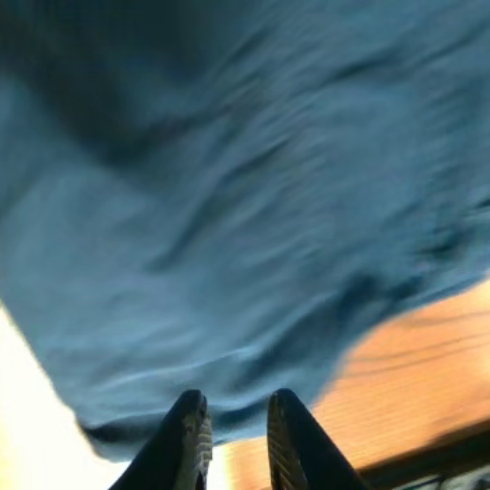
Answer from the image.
Distance from the jaw tips to the navy garment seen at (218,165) along the approach axis (millimeters)? Number only. 113
The navy garment, left or right of the fingertips, and how much (millimeters)? 8 to the left
Looking at this wrist-camera photo, should the end effector go up or down to be pointed right at the navy garment? up
